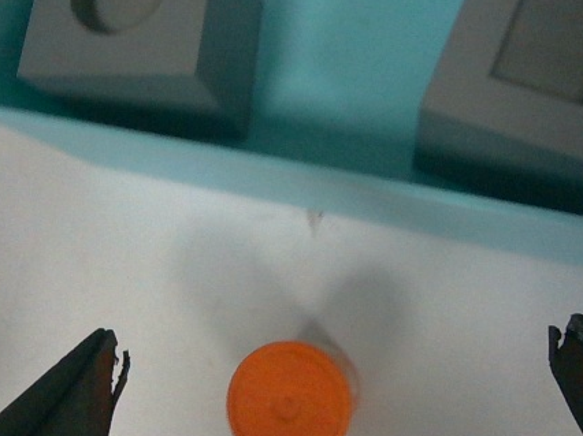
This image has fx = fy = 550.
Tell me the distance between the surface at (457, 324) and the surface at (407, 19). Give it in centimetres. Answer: 17.0
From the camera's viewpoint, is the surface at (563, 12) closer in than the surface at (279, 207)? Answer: Yes.
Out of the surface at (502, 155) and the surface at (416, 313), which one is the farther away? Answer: surface at (416, 313)
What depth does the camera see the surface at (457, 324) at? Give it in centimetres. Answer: 27.1
